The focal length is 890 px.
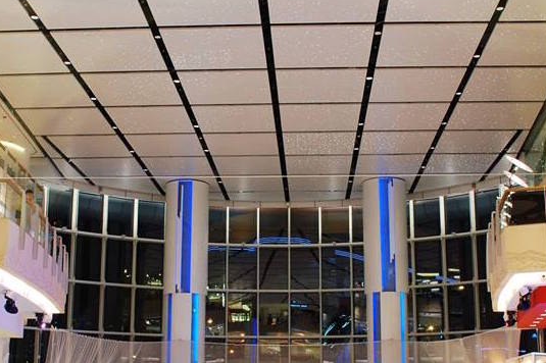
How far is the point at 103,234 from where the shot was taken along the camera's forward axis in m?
37.6

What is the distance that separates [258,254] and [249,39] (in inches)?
811

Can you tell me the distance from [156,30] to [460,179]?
17.6 m

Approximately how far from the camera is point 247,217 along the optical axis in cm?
4025

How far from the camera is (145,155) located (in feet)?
99.0

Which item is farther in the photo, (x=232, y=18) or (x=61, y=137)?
(x=61, y=137)

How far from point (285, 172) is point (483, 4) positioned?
48.7 ft

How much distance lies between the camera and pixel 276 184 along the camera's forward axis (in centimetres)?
3455

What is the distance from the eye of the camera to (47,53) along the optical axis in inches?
822

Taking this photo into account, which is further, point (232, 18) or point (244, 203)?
point (244, 203)

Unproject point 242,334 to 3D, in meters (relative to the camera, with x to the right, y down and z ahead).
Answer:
(-1.34, 6.74, 38.76)

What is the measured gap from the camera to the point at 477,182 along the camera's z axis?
3444 cm

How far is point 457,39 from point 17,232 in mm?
10408

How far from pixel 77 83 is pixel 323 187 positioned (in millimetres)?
14391

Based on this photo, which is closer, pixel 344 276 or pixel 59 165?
pixel 59 165

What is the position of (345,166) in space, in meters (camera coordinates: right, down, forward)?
(2.57, -0.52, 31.58)

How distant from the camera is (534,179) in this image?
934 inches

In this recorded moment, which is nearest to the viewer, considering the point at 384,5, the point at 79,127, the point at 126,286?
the point at 384,5

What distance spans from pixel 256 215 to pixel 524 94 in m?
18.5

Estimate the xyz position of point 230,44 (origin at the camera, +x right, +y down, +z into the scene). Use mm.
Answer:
(-966, -3097, 20328)

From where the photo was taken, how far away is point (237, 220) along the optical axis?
4025 centimetres

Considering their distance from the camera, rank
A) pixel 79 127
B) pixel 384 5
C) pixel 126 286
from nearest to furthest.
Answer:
pixel 384 5 < pixel 79 127 < pixel 126 286

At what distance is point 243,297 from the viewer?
3909cm
